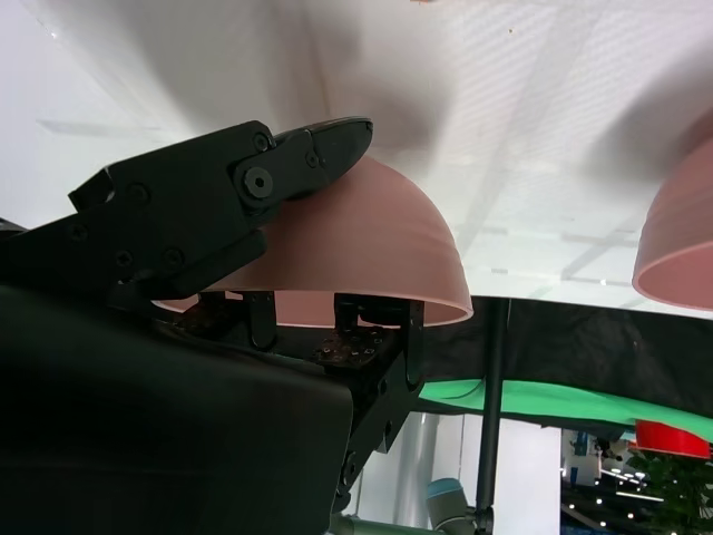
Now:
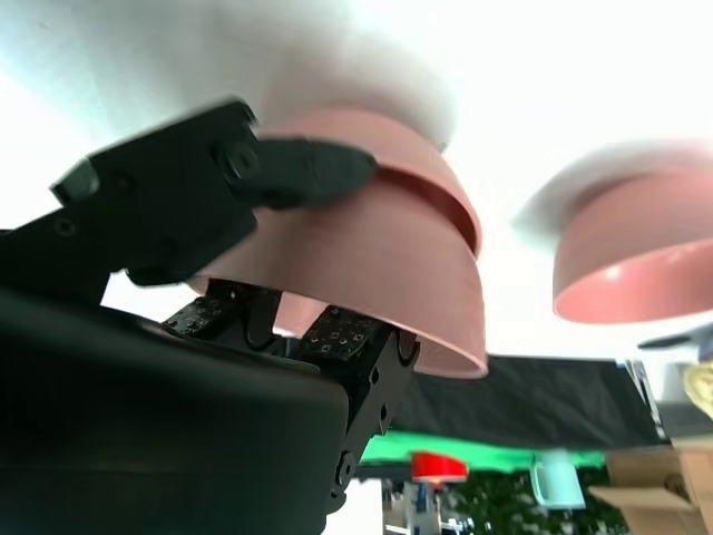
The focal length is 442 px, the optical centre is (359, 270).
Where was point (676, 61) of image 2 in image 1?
out of view
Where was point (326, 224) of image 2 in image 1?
moved
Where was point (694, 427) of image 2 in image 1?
out of view
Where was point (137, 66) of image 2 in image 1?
[571, 58]
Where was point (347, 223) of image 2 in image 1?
moved
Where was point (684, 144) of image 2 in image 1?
out of view
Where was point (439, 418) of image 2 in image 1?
[679, 390]
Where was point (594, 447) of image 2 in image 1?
out of view
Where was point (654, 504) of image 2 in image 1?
out of view
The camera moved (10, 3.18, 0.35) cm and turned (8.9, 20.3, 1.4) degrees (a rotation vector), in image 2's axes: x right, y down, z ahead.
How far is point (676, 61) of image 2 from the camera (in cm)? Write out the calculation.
In image 1: out of view, so can't triangulate
Estimated depth ≈ 18.0 cm
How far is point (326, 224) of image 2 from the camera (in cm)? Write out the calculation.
In image 1: it moved, so can't triangulate
Estimated depth ≈ 12.4 cm
